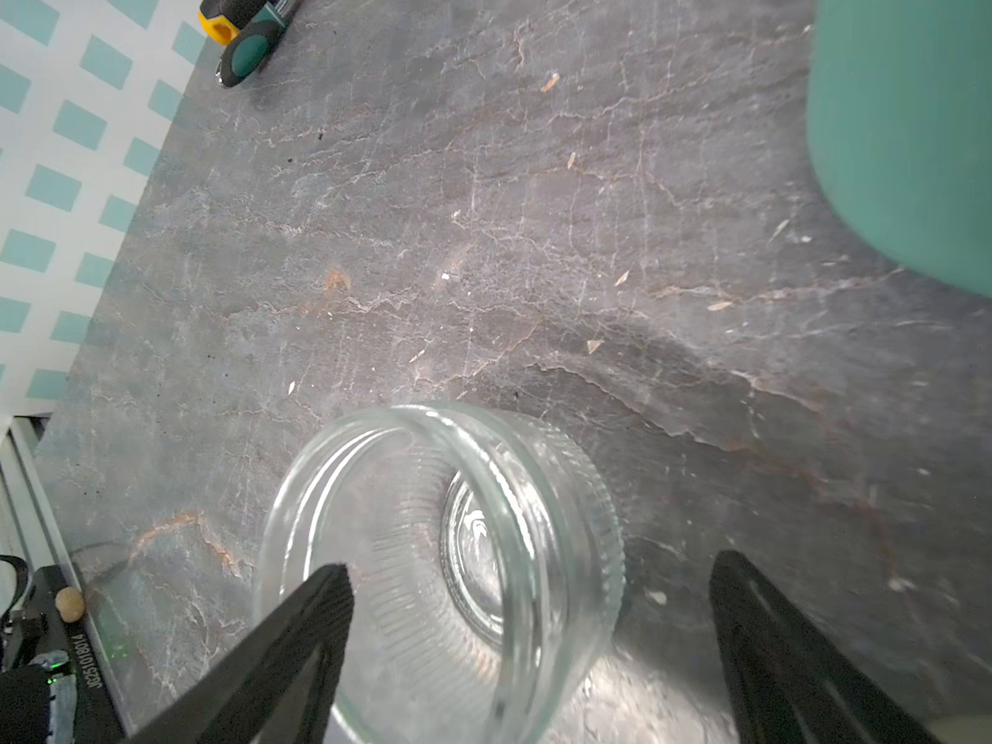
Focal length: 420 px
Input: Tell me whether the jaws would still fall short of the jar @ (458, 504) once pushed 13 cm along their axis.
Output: No
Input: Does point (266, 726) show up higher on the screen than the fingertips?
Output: No
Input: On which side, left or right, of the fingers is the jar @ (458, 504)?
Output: Left
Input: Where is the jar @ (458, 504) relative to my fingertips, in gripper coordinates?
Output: Left 2.5 cm, down 3.1 cm, forward 5.8 cm
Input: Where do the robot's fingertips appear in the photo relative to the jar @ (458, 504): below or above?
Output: Below
